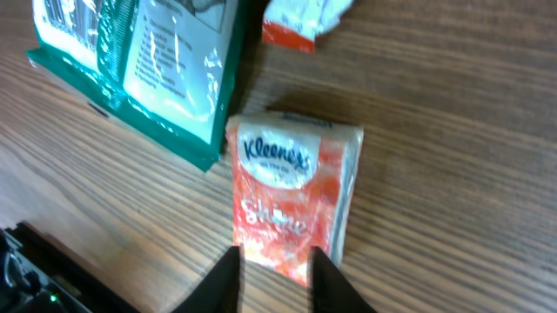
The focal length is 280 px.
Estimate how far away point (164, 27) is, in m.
0.135
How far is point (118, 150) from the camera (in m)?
0.211
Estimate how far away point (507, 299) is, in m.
0.114
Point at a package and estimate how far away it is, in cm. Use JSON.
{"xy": [294, 151], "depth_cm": 10.8}
